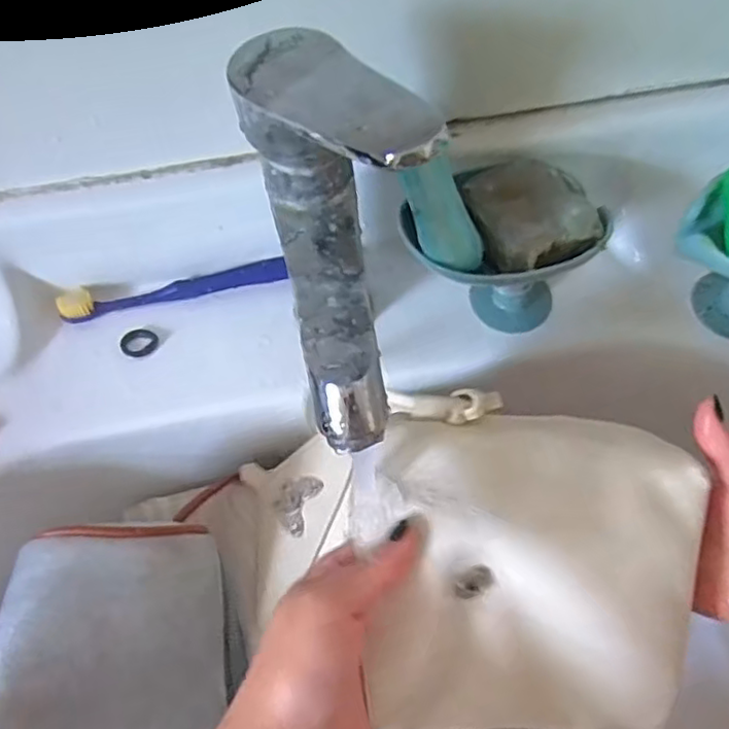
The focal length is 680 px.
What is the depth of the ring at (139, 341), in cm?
41.7
